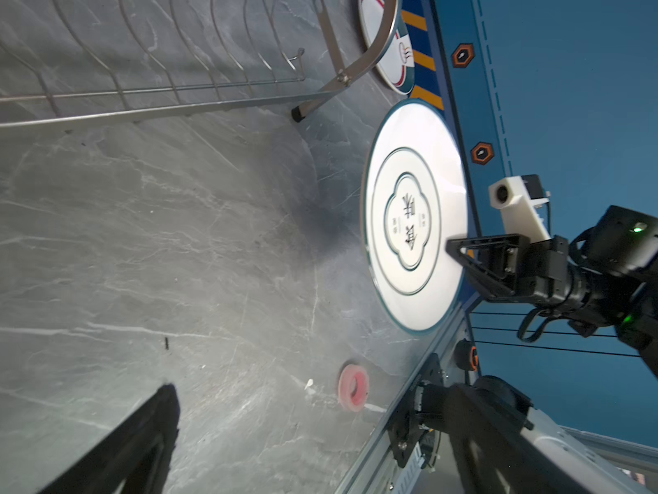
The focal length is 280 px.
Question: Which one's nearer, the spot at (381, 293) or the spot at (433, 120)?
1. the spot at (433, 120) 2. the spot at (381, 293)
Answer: 2. the spot at (381, 293)

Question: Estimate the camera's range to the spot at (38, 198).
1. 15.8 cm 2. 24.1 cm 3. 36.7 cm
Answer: 1. 15.8 cm

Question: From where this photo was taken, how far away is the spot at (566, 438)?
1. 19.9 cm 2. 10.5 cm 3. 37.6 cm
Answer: 3. 37.6 cm

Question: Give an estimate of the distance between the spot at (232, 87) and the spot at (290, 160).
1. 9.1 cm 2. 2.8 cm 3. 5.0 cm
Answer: 1. 9.1 cm

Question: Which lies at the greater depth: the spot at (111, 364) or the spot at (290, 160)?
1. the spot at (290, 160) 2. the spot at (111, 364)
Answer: 1. the spot at (290, 160)

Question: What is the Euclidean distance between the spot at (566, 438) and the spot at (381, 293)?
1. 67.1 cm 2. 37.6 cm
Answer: 2. 37.6 cm

